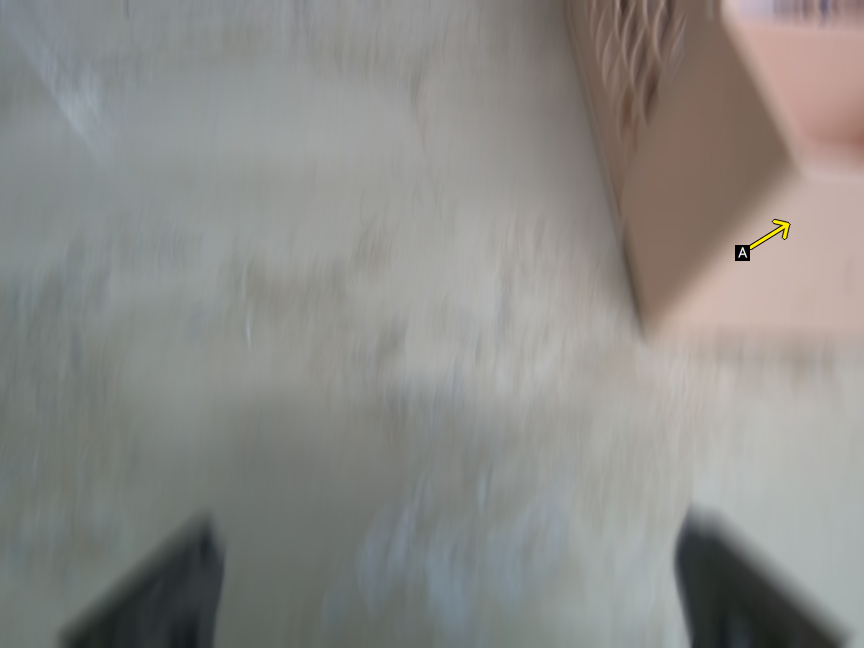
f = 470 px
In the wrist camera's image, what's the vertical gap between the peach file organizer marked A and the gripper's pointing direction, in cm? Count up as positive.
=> +4.2
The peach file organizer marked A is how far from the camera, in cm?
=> 13.3
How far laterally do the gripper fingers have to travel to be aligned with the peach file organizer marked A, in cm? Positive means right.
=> +9.4
